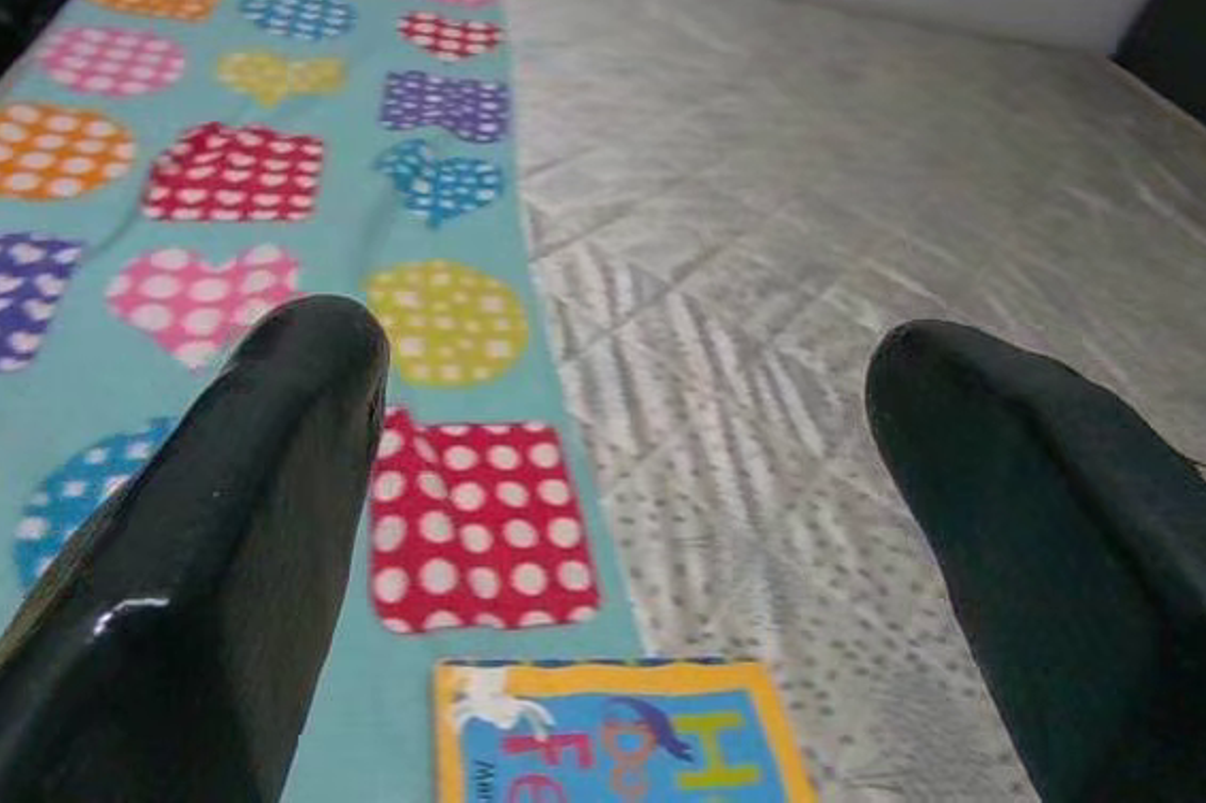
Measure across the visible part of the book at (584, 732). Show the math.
Real size: about 18.6 cm
Edges: (435, 732), (791, 732)
Apparent size = 791 - 435 = 356 px
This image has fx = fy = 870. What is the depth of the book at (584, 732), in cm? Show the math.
Distance = focal length * real size / apparent size = 870 * 18.6 / 356 = 45.5 cm
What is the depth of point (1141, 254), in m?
1.045
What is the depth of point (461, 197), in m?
0.779
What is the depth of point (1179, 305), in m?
0.965
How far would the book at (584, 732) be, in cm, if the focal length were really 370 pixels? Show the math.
Distance = focal length * real size / apparent size = 370 * 18.6 / 356 = 19.3 cm
